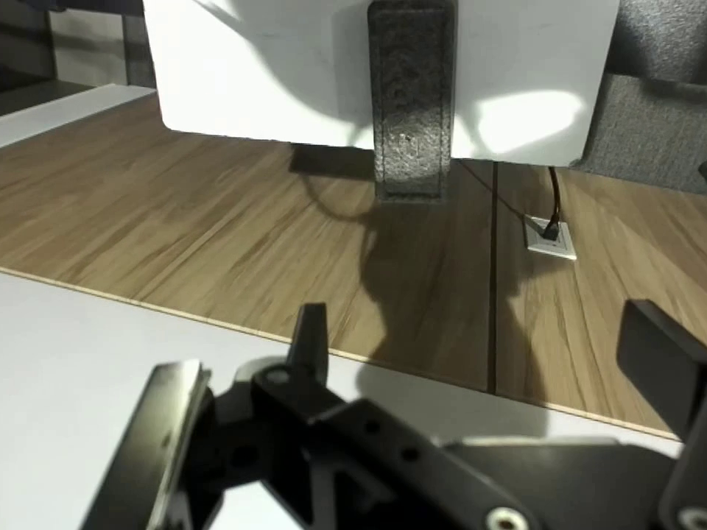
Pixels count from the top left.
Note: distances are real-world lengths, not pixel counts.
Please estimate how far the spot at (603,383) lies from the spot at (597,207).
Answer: 569 millimetres.
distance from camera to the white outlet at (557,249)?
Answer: 899 millimetres.
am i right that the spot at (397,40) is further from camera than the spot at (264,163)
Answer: No.
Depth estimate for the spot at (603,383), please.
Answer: 619 millimetres.
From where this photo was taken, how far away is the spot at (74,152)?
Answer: 1020 millimetres.
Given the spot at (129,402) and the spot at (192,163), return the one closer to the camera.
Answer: The spot at (129,402).
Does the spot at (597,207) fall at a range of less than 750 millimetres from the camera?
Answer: No.
